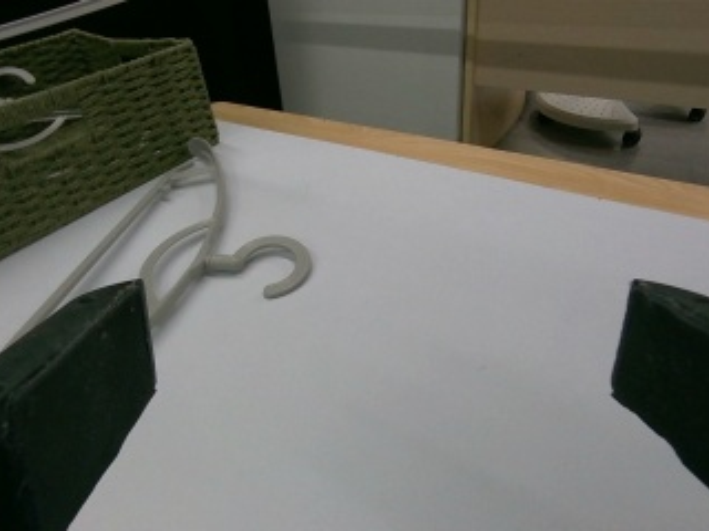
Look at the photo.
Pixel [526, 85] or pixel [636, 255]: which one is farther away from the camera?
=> pixel [526, 85]
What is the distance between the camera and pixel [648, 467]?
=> 22.9 centimeters
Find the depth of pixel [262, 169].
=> 51.5 centimeters
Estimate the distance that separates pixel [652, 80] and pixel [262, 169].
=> 119.3 centimeters
